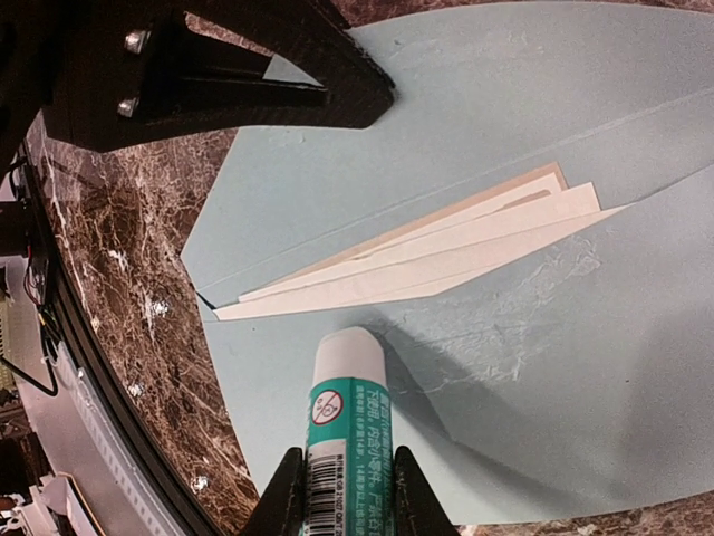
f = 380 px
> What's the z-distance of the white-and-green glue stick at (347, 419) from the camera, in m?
0.087 metres.
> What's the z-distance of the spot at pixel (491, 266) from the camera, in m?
0.100 metres.
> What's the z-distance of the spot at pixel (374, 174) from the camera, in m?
0.111 metres.
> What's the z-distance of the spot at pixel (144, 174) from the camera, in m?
0.190 metres.
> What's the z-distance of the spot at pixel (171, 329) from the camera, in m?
0.185 metres.
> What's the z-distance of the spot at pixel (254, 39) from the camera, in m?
0.065 metres.
